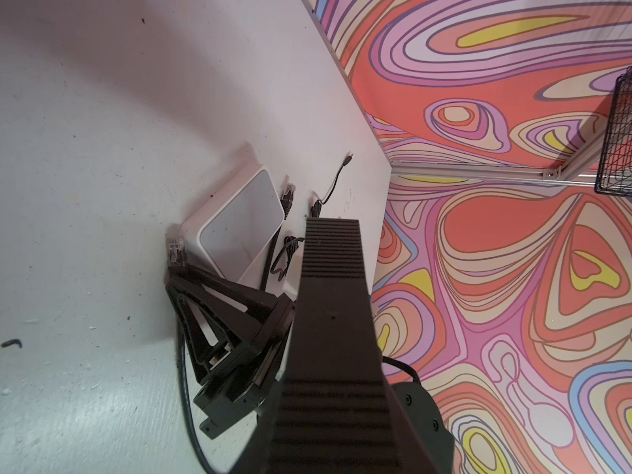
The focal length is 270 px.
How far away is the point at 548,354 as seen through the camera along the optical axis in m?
0.637

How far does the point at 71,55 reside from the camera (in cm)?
15.5

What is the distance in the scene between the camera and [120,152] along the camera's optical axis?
182mm

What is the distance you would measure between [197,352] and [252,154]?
0.182 meters

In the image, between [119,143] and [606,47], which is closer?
[119,143]

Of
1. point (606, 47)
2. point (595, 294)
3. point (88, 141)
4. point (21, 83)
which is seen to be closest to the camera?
point (21, 83)

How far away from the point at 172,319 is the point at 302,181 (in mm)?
227

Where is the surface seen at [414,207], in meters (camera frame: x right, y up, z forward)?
(0.319, 0.089, 0.836)

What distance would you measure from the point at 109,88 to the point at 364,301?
0.199 meters

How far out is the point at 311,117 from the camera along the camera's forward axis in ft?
1.230

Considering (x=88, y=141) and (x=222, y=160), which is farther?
(x=222, y=160)

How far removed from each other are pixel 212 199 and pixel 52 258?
0.111m

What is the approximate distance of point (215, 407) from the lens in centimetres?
19.3

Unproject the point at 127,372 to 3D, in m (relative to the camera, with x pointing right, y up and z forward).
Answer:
(-0.139, -0.094, 0.208)

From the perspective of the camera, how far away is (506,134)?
0.582 metres

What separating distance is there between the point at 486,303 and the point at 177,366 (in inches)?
30.00

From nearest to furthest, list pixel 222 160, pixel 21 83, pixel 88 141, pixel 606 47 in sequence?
pixel 21 83 < pixel 88 141 < pixel 222 160 < pixel 606 47

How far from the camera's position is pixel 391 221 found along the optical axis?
0.865 metres

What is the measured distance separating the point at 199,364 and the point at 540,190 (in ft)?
2.888

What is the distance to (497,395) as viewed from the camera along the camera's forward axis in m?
0.676

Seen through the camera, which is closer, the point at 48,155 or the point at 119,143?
the point at 48,155

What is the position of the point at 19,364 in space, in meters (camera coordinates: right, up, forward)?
(-0.162, -0.065, 0.157)

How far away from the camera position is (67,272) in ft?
0.552
